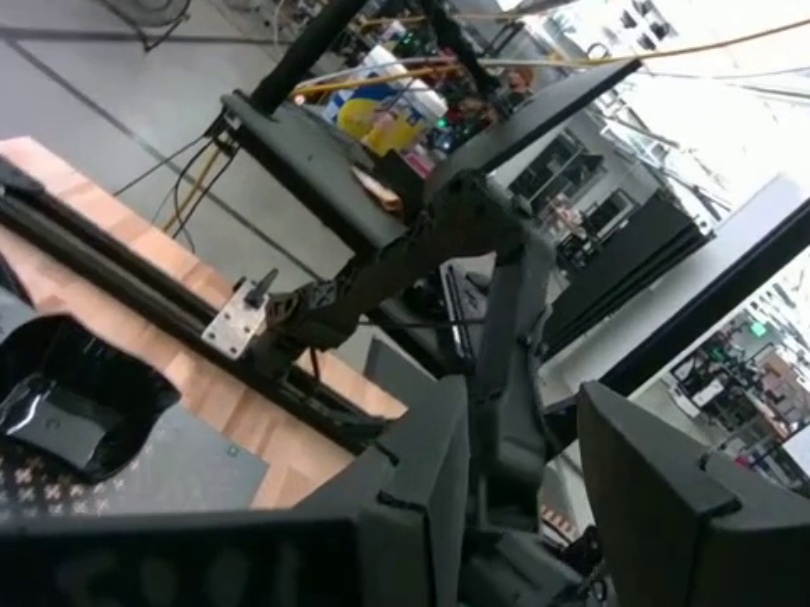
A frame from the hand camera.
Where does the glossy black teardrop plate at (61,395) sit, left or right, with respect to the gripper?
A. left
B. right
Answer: A. left
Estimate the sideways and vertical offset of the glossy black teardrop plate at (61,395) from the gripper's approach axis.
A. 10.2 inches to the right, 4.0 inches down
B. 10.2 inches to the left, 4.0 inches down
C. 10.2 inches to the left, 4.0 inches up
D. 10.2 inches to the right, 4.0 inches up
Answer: B. 10.2 inches to the left, 4.0 inches down
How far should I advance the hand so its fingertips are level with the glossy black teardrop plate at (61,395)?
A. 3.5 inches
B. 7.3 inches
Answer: B. 7.3 inches
